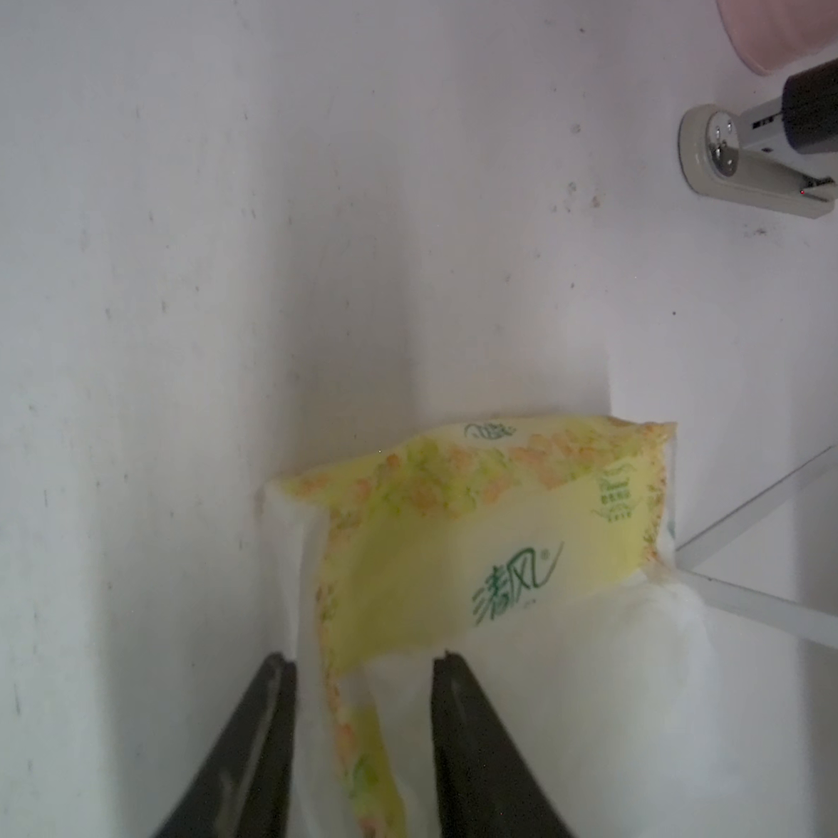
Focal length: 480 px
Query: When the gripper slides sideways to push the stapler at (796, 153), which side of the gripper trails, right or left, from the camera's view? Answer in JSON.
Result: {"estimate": "left"}
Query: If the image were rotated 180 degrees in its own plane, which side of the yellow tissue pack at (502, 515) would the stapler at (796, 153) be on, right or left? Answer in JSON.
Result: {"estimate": "left"}
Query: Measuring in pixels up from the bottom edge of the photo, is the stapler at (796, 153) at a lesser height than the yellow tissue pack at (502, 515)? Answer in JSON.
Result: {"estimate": "no"}
